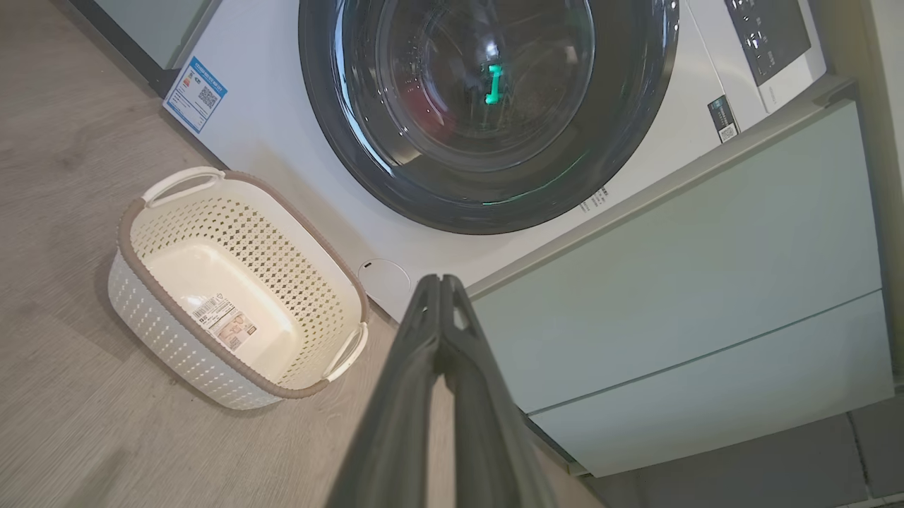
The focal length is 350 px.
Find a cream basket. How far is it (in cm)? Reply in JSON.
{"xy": [236, 291], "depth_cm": 54.7}
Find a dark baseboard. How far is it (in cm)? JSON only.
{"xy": [161, 78], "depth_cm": 57.0}
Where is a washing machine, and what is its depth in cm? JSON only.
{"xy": [453, 124], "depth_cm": 54.3}
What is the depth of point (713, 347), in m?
0.72
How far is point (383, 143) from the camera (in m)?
0.53
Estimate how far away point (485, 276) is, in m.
0.67
